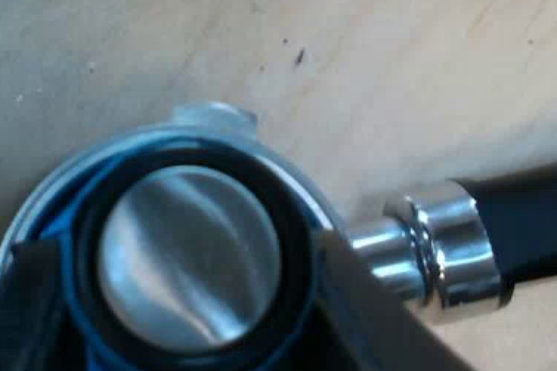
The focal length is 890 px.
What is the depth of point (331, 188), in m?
0.17
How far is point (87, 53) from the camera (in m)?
0.16
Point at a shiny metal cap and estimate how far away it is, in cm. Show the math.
Location: (189, 257)
Endpoints: (123, 194), (253, 325)
Size in the image = sqrt((253 - 123)^2 + (325 - 194)^2) = 185 px
Physical size ≈ 1.8 cm
Depth = focal length * physical size / size in the image = 890 * 1.8 / 185 = 8.7 cm
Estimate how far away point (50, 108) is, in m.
0.16
